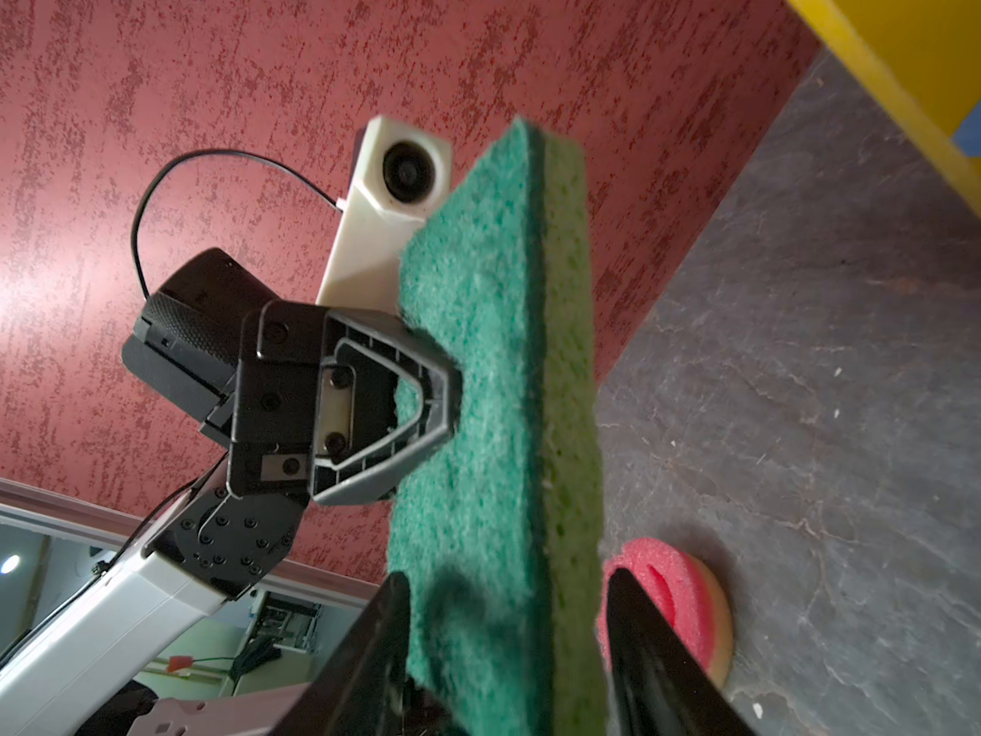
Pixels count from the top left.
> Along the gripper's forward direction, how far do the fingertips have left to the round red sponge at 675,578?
~13 cm.
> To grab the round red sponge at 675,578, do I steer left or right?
Right.
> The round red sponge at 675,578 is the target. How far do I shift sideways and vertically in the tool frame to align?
Right: 13 cm / down: 18 cm.
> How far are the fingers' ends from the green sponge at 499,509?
~3 cm.
